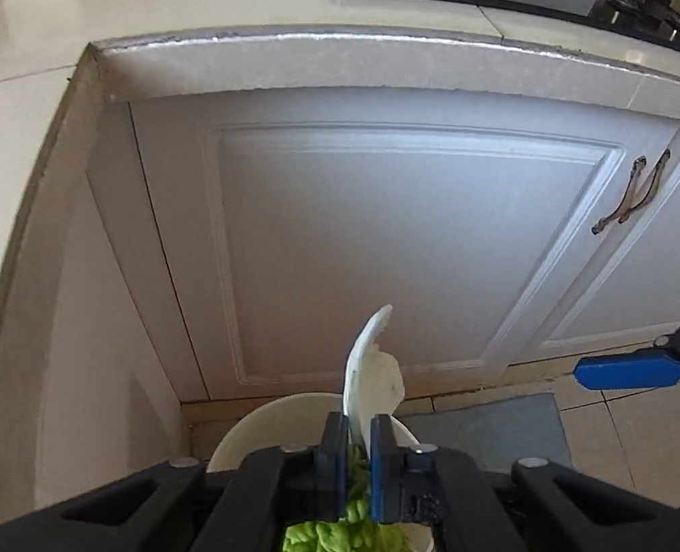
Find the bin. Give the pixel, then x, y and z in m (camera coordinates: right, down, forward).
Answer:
[258,432], at (-0.091, 0.171, 0.533)

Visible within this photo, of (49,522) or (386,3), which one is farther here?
(386,3)

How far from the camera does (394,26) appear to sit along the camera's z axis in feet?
1.06

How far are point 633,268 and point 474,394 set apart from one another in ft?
1.50

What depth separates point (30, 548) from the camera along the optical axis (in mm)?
56

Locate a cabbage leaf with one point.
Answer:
(373, 371)

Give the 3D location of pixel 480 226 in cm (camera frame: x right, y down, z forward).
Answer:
(16.8, -6.0, 58.8)

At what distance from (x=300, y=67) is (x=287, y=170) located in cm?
15.2

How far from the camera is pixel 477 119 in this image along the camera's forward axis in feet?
1.48

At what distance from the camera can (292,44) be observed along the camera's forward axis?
1.051 feet

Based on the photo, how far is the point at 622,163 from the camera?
20.25 inches

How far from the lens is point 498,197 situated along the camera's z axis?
549 mm

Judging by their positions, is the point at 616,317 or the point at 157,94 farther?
the point at 616,317

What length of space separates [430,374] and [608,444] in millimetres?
502

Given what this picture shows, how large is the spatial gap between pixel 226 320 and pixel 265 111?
35.2 cm

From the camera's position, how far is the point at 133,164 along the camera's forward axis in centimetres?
44.2

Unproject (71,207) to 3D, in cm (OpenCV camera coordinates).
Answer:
(-15.4, -4.1, 26.0)

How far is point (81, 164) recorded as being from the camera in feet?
0.91

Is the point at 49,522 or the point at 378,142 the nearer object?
the point at 49,522
